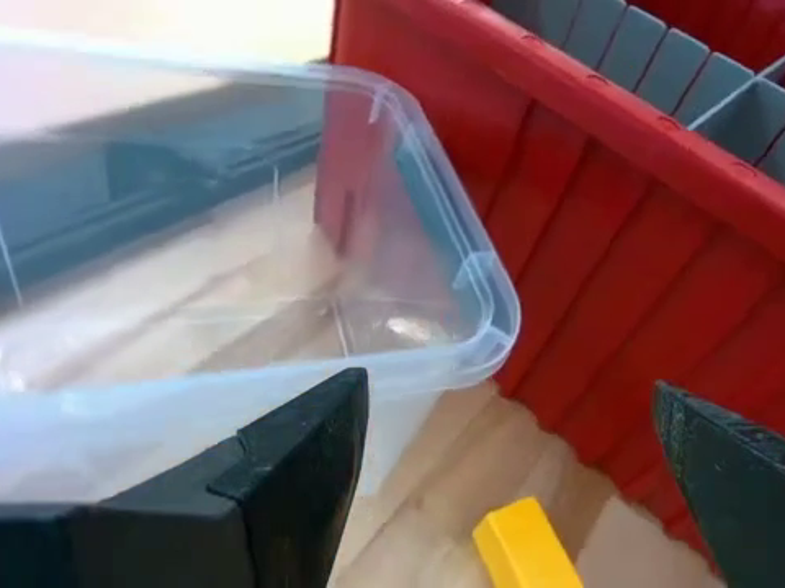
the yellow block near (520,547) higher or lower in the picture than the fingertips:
lower
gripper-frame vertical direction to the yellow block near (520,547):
down
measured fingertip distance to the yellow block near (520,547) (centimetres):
17.7
